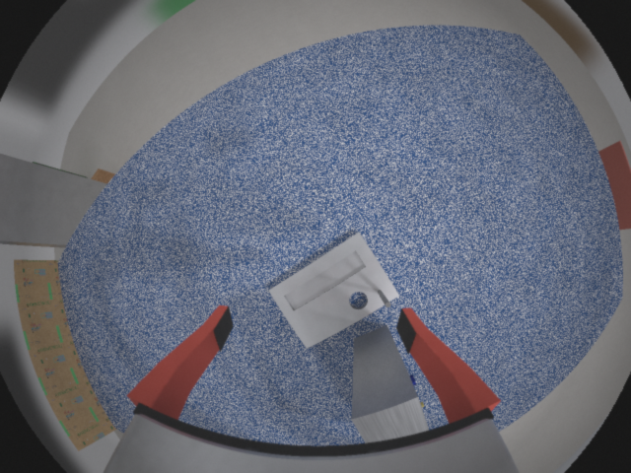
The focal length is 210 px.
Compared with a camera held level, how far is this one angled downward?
80°
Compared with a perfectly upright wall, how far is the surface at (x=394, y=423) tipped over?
90°
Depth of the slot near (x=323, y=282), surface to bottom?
5 millimetres
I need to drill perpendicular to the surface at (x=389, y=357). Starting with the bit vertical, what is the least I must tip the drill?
90°
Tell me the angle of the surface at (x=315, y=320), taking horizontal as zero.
0°
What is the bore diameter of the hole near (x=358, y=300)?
21 millimetres
